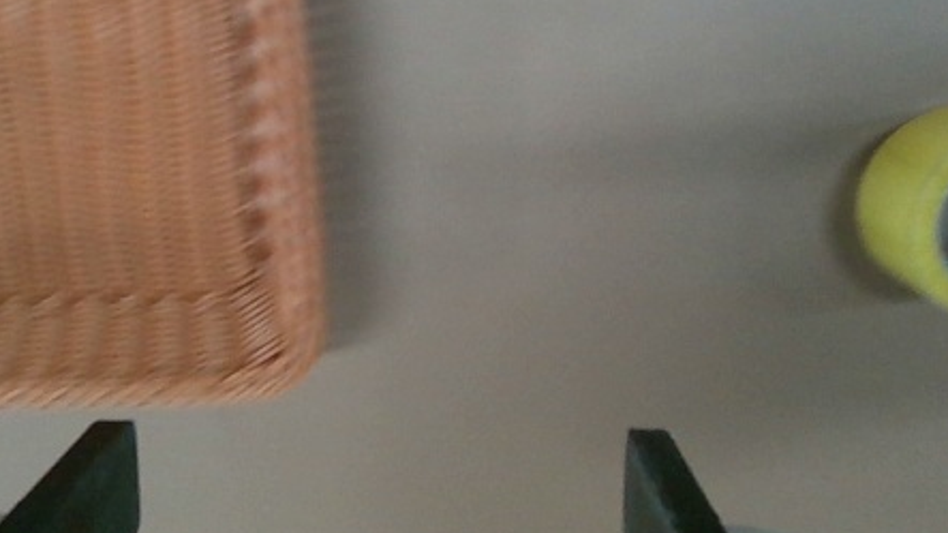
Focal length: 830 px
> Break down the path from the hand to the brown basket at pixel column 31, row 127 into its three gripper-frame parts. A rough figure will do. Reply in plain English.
Estimate: 0.21 m to the left, 0.05 m up and 0.28 m forward.
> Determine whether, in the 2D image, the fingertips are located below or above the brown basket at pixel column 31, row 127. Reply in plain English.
In the 2D image, the fingertips are below the brown basket at pixel column 31, row 127.
